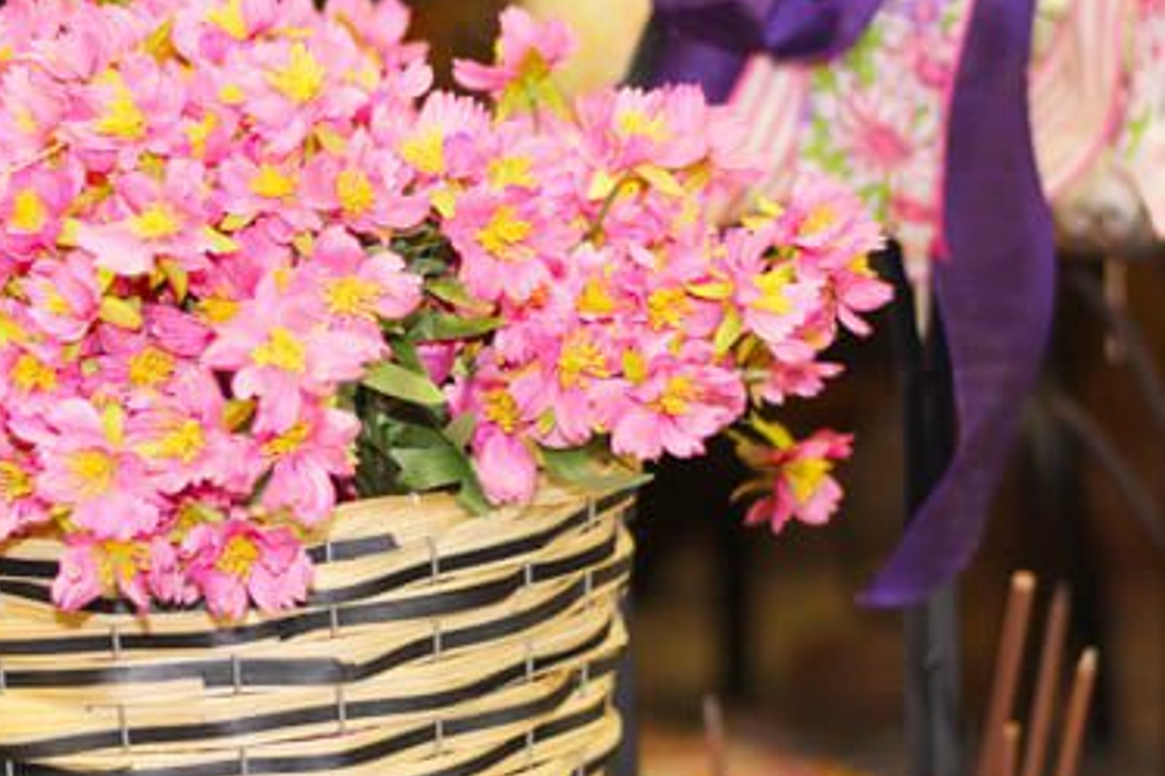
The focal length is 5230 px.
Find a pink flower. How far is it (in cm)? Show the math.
Location: (288, 350)
Opposite edges: (210, 344), (381, 356)
Size in pixels = √((381 - 210)² + (356 - 344)²) = 171 px
Real size ≈ 4.6 cm
Depth = focal length · real size / size in pixels = 5230 · 4.6 / 171 = 140.7 cm
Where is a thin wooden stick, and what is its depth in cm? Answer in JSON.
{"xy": [1001, 696], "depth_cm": 200.0}
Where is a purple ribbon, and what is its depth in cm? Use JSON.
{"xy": [982, 179], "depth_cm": 174.8}
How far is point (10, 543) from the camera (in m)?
1.471
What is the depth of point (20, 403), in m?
1.419
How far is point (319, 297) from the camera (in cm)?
141.7
